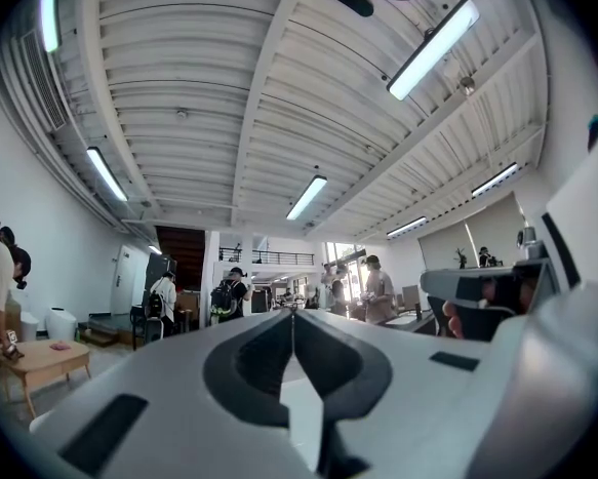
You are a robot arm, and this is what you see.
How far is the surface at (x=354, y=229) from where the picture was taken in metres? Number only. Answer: 4.38
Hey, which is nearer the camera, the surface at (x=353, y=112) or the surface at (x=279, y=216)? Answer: surface at (x=353, y=112)
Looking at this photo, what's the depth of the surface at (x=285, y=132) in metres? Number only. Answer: 1.56
